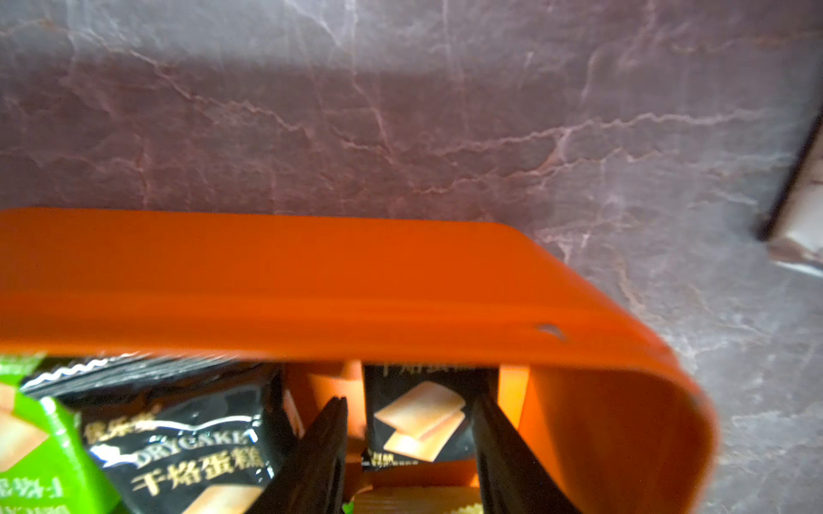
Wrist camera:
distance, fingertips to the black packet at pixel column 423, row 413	0.5 centimeters.
